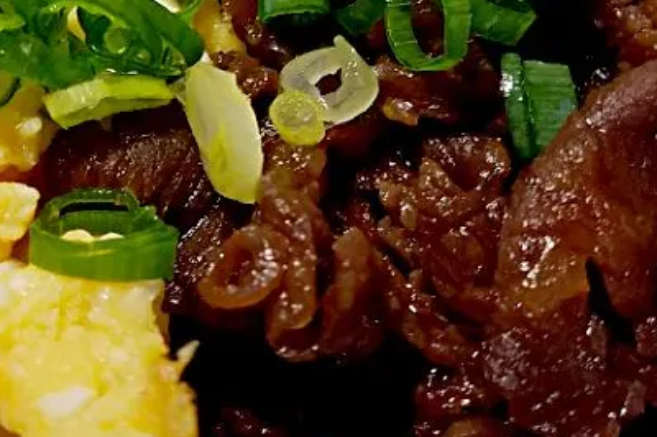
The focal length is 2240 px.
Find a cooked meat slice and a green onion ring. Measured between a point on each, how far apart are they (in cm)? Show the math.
Cooked meat slice: pixel (639, 224), depth ~ 20.7 cm
Green onion ring: pixel (110, 237), depth ~ 20.9 cm
Offset across the image ~ 4.9 cm
Depth offset = 20.9 - 20.7 = 0.2 cm
Distance = sqrt(offset across the image**2 + depth offset**2) = sqrt(4.9**2 + 0.2**2) = 4.9 cm
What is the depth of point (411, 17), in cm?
22.3
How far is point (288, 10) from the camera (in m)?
0.221
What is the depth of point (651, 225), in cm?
20.8
